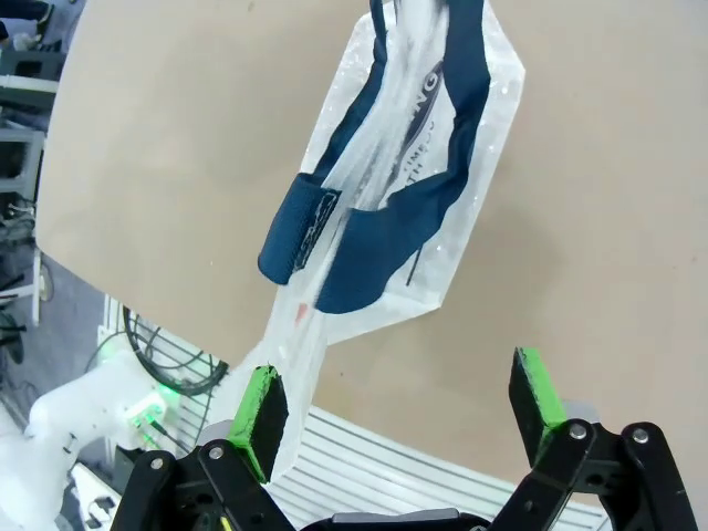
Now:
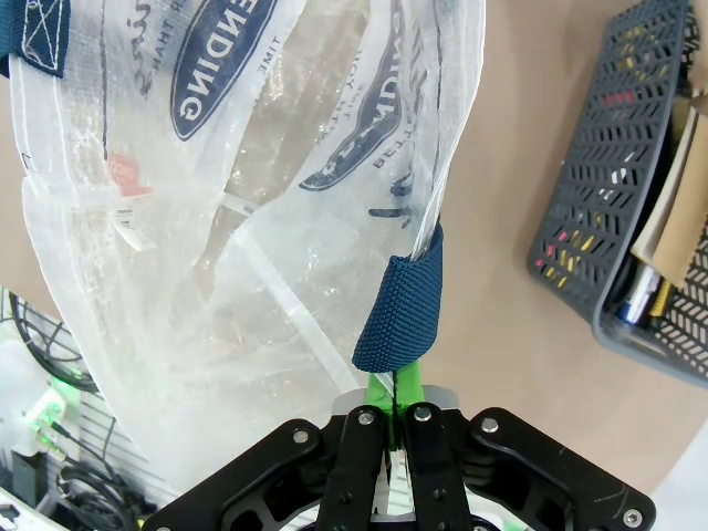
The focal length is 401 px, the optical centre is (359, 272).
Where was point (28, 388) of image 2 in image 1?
[132, 389]
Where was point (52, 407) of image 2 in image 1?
[154, 408]
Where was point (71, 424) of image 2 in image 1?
[170, 425]
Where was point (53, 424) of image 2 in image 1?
[153, 422]
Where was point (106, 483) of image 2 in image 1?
hidden
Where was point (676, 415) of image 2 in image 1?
out of view
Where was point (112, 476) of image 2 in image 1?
hidden
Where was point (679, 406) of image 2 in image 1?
out of view
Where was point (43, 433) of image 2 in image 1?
[144, 430]
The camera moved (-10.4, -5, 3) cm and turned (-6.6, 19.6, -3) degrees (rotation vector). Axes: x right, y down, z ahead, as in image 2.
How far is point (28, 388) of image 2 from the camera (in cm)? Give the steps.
In image 1: (132, 389)
Lens distortion: too large to triangulate
Depth by eye ≈ 40.1 cm
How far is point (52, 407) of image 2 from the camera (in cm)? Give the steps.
In image 1: (154, 408)
Lens distortion: too large to triangulate
Depth by eye ≈ 43.6 cm
